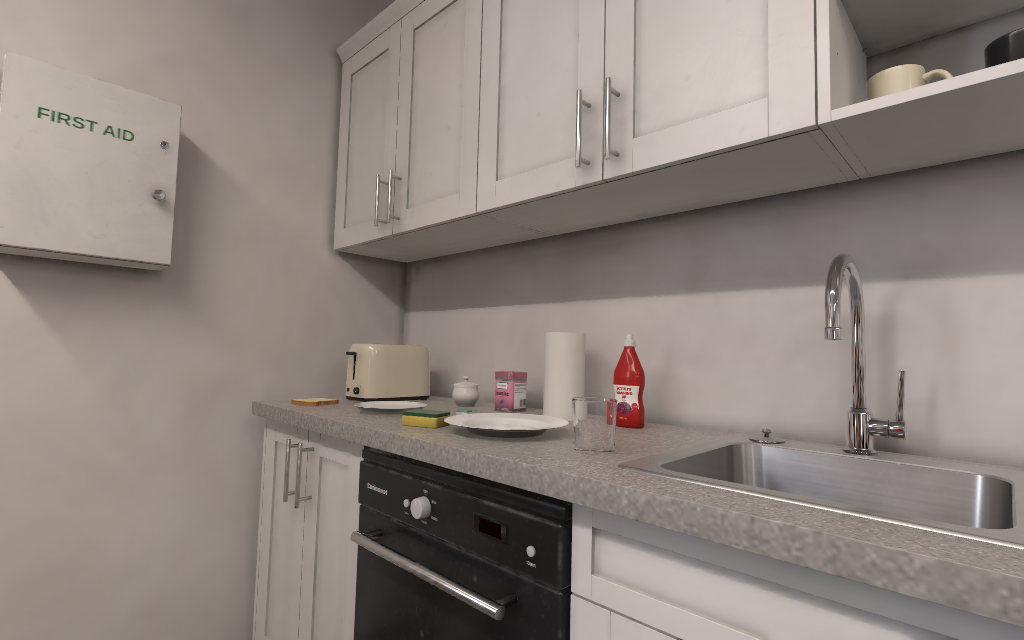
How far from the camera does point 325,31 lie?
192.6 centimetres

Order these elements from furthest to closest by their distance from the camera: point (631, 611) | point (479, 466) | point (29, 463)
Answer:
point (29, 463) > point (479, 466) > point (631, 611)

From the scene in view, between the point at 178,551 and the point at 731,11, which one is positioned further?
the point at 178,551

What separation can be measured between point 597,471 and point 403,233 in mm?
1102

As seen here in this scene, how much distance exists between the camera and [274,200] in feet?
5.818

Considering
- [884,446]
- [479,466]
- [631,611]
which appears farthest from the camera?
[884,446]

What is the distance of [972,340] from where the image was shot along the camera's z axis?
0.905 metres

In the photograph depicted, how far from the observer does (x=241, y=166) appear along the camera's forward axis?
1699 mm

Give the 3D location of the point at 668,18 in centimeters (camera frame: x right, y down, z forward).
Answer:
(30.8, -59.3, 100.4)

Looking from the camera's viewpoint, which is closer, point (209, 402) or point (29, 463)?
point (29, 463)

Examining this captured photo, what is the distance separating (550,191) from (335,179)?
1.100 m

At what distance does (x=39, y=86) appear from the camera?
1.233 metres

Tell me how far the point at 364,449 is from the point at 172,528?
32.57 inches

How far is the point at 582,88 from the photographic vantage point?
113.3 centimetres

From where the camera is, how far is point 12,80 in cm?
120.0

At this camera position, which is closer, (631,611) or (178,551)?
(631,611)

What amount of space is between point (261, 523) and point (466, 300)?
97.6 centimetres

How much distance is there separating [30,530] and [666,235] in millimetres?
1807

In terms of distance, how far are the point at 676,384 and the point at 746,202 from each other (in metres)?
0.466

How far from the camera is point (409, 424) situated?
115.3 centimetres

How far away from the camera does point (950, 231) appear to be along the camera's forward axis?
93.6cm

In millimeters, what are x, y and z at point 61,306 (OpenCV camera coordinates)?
(-1205, -36, 1365)

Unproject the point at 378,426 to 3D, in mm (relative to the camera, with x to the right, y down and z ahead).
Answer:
(-298, 238, 1141)
